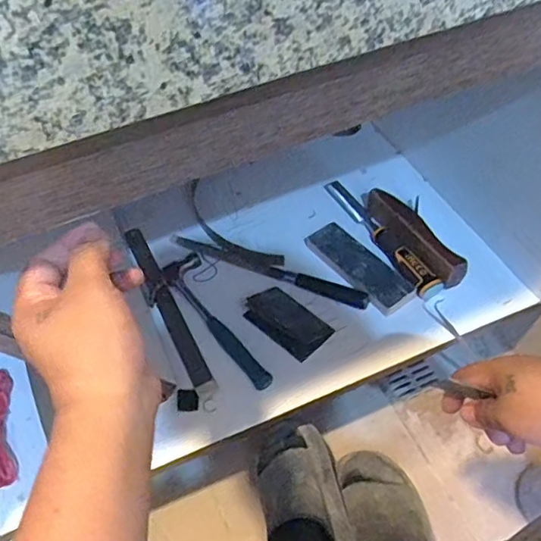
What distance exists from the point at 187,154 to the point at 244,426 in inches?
17.44

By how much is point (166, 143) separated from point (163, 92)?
6.6 centimetres

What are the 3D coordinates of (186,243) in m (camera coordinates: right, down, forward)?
(-0.137, -0.044, 0.913)

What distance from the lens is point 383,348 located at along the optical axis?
803 millimetres

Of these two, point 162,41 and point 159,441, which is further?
point 159,441

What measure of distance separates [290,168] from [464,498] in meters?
0.593

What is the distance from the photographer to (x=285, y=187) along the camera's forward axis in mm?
1002

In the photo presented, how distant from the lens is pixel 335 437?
0.882m

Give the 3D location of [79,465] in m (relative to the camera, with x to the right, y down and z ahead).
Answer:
(-0.096, 0.099, 0.285)

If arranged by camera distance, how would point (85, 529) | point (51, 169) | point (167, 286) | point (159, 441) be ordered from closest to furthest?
point (85, 529) < point (51, 169) < point (159, 441) < point (167, 286)

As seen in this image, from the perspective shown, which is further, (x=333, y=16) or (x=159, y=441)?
(x=159, y=441)

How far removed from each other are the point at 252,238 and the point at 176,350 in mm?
236

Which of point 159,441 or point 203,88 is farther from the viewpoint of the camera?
point 159,441

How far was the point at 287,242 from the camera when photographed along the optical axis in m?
0.902

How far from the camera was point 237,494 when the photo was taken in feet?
2.667

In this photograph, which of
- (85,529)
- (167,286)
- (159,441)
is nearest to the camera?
(85,529)

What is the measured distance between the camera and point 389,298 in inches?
32.17

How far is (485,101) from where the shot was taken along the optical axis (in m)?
0.744

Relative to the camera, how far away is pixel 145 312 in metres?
0.813

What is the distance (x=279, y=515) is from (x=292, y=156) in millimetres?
583

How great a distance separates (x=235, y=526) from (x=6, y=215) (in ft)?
1.984

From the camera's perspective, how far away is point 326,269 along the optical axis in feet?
2.790

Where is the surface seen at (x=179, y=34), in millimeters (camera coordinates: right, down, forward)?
(-45, -116, 277)
